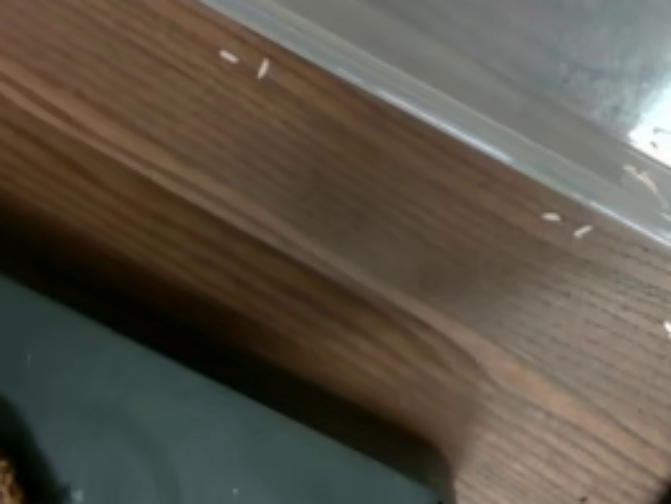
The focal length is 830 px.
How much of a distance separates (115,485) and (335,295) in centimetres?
11.4

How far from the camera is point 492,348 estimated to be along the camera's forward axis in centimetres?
28.7

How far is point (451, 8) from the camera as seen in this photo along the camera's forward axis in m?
0.263

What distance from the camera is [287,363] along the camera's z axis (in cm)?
30.5

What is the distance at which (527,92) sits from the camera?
0.264 meters

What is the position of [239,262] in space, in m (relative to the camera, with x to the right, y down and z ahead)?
(-0.032, 0.004, 0.300)

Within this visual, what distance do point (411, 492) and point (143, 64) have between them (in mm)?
177

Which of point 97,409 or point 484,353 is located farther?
point 97,409

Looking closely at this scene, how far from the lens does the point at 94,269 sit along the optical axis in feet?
1.022

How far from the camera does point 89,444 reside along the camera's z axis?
325 mm

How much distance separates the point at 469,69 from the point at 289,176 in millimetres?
71

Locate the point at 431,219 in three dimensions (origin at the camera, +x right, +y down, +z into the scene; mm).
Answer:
(33, -11, 281)

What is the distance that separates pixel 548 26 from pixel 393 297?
0.106m

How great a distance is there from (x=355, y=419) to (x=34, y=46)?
16.9 cm

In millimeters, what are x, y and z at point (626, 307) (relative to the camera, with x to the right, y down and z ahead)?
(100, 19, 272)

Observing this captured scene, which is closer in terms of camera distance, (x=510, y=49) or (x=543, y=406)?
(x=510, y=49)

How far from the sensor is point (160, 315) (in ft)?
1.021

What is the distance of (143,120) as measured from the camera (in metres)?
0.295

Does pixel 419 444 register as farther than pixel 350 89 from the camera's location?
Yes

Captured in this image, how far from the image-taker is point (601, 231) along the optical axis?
26.9 centimetres

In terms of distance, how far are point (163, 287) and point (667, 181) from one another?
0.589ft

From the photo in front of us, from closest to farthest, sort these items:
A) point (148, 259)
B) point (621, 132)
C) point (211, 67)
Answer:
point (621, 132) < point (211, 67) < point (148, 259)

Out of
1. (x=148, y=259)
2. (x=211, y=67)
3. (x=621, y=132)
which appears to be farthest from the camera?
(x=148, y=259)
